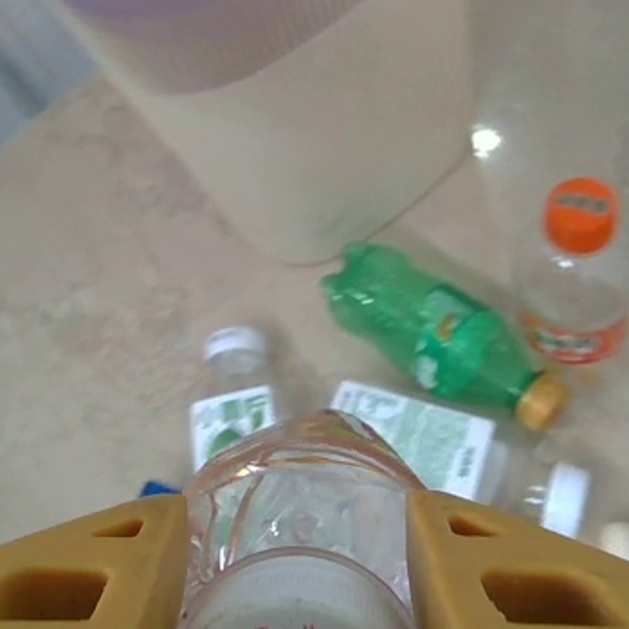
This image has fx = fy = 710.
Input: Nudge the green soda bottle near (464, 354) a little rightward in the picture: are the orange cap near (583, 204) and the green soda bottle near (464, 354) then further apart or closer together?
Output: closer together
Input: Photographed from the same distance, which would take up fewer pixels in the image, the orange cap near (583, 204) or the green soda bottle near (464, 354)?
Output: the orange cap
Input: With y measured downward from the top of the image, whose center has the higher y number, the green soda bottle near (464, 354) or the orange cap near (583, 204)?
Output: the green soda bottle
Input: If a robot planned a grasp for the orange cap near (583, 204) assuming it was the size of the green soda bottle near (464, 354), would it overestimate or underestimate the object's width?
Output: overestimate
